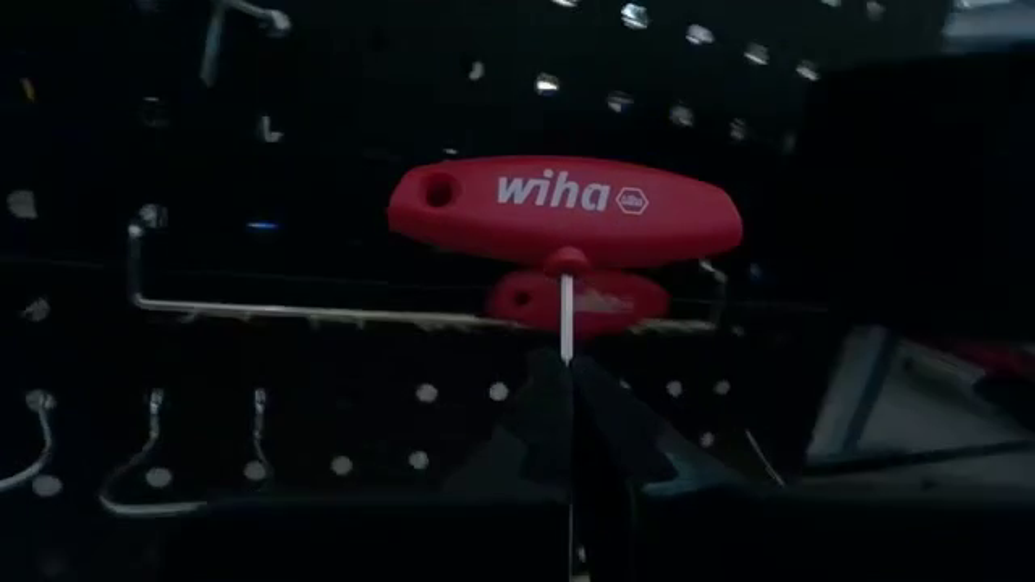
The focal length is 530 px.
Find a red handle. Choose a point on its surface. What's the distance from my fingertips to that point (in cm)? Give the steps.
Where the fingertips would meet: at (569, 387), depth ≈ 11.0 cm
Red handle: at (508, 209), depth ≈ 11.2 cm
Forward = object depth - fingertip depth = 11.2 - 11.0 = 0.2 cm
Right of the fingertips ≈ -1.3 cm
Down from the fingertips ≈ -3.8 cm
Distance = sqrt(forward^2 + right^2 + down^2) = sqrt(0.2^2 + (-1.3)^2 + (-3.8)^2) = 4.0 cm
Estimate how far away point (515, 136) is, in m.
0.201
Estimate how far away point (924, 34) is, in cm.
25.9
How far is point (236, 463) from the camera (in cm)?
19.9
